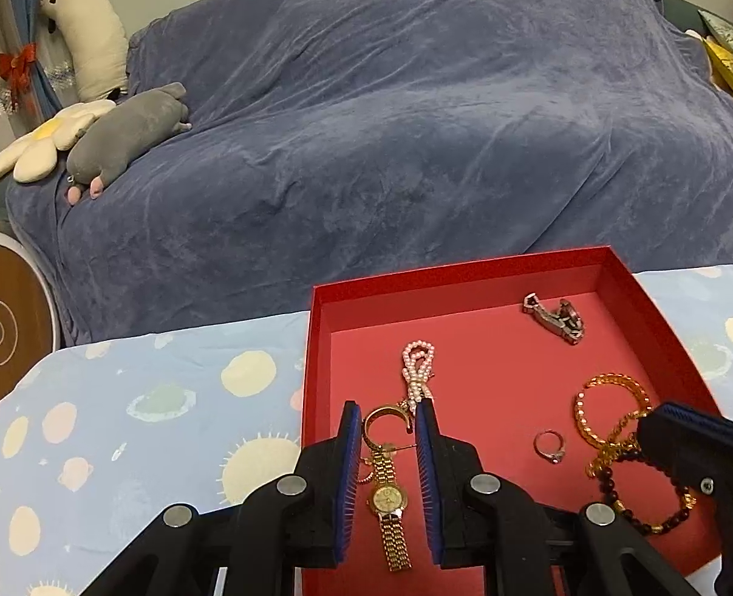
Q1. camera to pixel [592, 360] distance pls
Give it in centimeters. A rough figure will do. Don't use digits.
A1. twenty-four centimetres

Q2. camera to the pale planet-print cloth @ [145, 434] distance pls
Give it in centimeters. A rough figure will do. Don't use digits.
A2. twenty-six centimetres

Q3. camera to the blue throw @ [388, 113] distance pls
Give it in centimeters. A rough figure will do. Don't use digits.
A3. seventy-three centimetres

Q4. camera to pixel [263, 102] distance pls
Give it in centimeters. A rough figure will do. Don't use digits.
A4. ninety-seven centimetres

Q5. camera to pixel [386, 415] distance pls
Give it in centimeters. A rough figure will do. Don't use digits.
A5. twenty-four centimetres

Q6. camera to pixel [431, 6] distance pls
Give it in centimeters. A rough figure will do. Don't use digits.
A6. eighty-five centimetres

Q7. Depth to pixel [672, 192], please. Give it in centimeters. A rough figure will do. Don't use digits.
A7. sixty-three centimetres

Q8. I want to know how far pixel [260, 452] is from the camera. Give it in centimeters. A rough figure will do. Don't use digits.
A8. twenty-three centimetres

